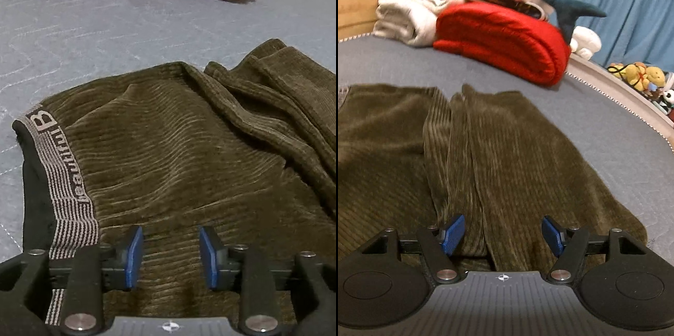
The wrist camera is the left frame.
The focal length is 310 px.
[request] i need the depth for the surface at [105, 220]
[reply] ~25.6 cm.
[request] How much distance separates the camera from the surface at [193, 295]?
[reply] ~22.9 cm.
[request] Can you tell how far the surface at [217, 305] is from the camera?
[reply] ~22.8 cm.
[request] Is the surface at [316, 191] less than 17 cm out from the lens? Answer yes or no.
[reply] No.
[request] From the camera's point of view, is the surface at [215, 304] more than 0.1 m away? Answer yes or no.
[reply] Yes.
